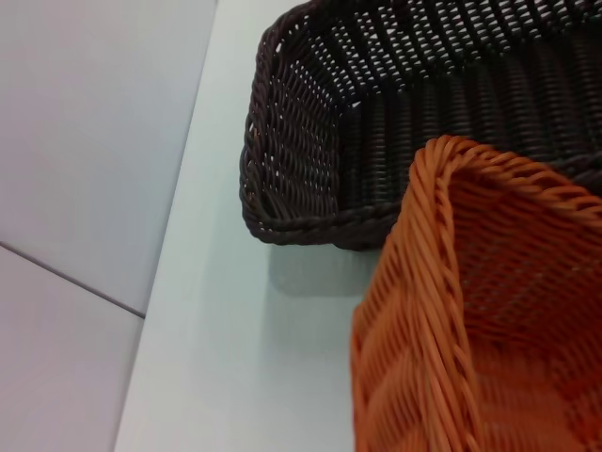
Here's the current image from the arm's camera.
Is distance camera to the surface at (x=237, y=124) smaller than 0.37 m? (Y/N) N
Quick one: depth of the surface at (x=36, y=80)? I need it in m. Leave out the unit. 0.450
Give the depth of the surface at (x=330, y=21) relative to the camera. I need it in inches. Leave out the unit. 16.2
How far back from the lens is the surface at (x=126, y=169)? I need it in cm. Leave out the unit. 52.6
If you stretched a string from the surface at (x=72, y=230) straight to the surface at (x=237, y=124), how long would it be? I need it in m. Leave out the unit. 0.175
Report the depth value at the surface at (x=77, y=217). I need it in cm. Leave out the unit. 48.1
